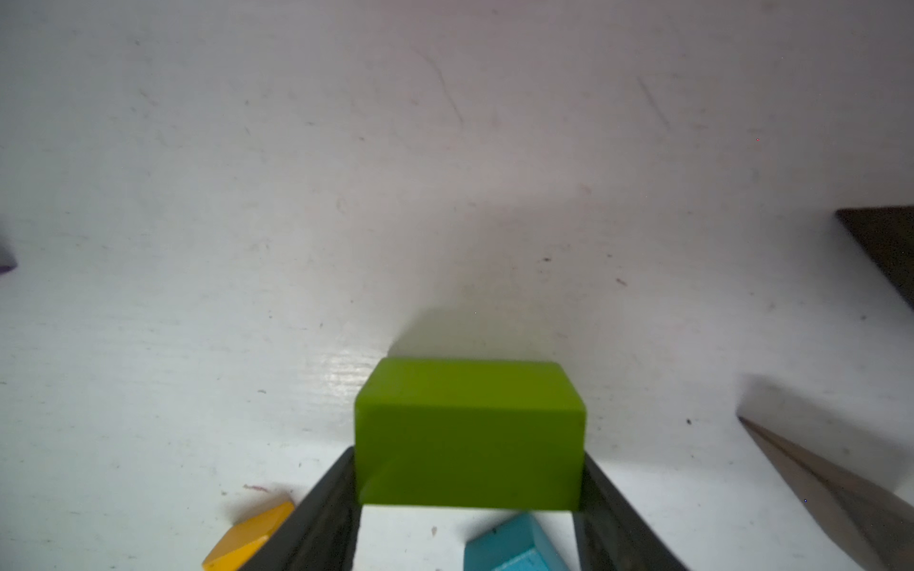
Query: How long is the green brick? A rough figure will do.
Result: 60 mm.
